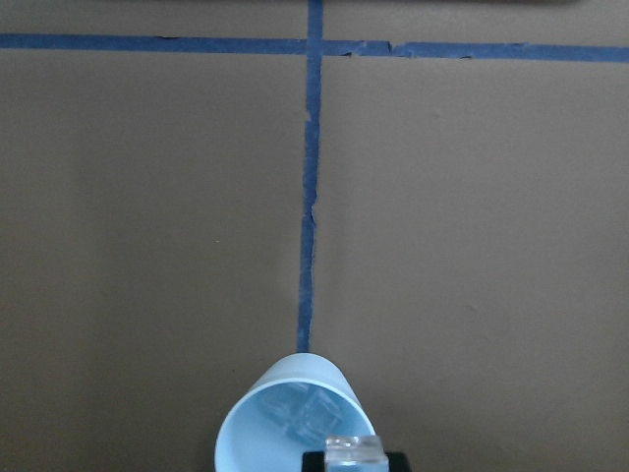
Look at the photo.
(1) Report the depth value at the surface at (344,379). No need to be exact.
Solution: about 0.27 metres
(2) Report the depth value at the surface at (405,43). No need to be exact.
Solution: about 0.29 metres
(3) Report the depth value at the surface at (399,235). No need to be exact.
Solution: about 0.29 metres
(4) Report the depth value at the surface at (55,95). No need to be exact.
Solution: about 0.30 metres
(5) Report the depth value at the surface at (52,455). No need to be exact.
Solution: about 0.30 metres
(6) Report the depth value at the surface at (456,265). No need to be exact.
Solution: about 0.29 metres
